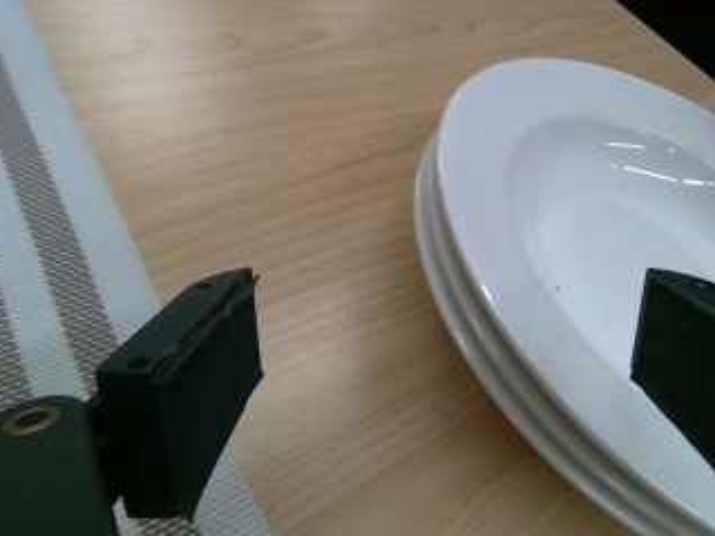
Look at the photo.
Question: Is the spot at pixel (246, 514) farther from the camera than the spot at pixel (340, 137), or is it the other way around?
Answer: spot at pixel (340, 137)

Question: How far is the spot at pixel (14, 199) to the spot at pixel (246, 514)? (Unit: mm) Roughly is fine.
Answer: 124

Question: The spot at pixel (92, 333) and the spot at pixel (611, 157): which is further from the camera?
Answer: spot at pixel (611, 157)

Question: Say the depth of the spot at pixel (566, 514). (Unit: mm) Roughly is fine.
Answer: 145

